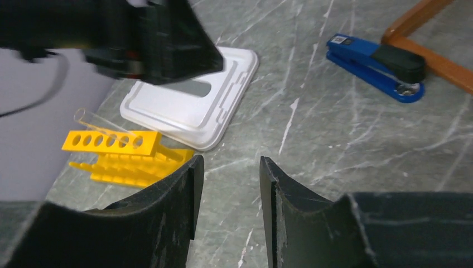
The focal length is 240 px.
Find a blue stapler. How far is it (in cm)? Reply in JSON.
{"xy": [386, 65], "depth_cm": 30.4}
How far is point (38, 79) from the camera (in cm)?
52.3
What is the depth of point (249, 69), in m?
0.447
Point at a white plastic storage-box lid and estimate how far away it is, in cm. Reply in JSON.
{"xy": [184, 109], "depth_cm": 46.7}
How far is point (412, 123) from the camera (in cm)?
31.1
